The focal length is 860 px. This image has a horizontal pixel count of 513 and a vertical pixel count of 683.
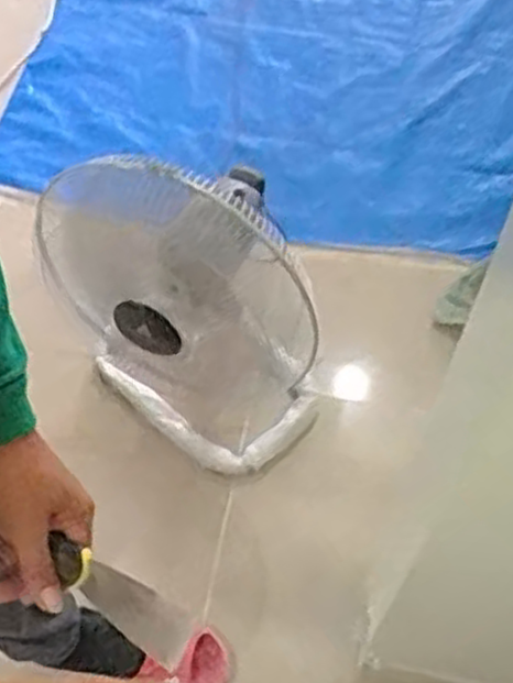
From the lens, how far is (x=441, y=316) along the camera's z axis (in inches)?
66.87

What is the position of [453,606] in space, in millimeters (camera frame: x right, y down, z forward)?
(323, 437, 1407)

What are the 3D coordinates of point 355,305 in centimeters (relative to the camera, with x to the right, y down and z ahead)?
(20.5, -7.5, 181.8)

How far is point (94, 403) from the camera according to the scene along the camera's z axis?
1.581 m

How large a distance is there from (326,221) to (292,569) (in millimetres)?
780

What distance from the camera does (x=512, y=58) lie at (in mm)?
2162

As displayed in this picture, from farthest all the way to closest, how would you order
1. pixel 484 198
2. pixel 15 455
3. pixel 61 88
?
pixel 61 88 → pixel 484 198 → pixel 15 455

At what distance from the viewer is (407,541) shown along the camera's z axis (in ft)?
4.792

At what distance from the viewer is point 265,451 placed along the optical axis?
1.529 metres

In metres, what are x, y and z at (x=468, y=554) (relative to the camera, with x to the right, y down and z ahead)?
(0.343, 0.347, 1.393)

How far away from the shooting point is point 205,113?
199.5cm

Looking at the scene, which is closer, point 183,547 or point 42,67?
point 183,547

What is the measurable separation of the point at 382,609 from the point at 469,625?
0.144 meters

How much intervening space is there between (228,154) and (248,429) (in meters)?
0.654

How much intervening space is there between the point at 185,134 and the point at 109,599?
151.4 centimetres

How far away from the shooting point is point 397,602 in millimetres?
1478

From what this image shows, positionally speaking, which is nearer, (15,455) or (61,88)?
(15,455)

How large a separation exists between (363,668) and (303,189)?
104.5 cm

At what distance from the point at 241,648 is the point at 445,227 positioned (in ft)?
3.038

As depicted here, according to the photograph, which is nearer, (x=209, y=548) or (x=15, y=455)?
(x=15, y=455)

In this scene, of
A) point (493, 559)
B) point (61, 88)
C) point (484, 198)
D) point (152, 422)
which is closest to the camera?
point (493, 559)

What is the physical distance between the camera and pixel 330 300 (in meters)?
1.837

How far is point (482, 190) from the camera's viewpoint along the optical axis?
187.4 centimetres
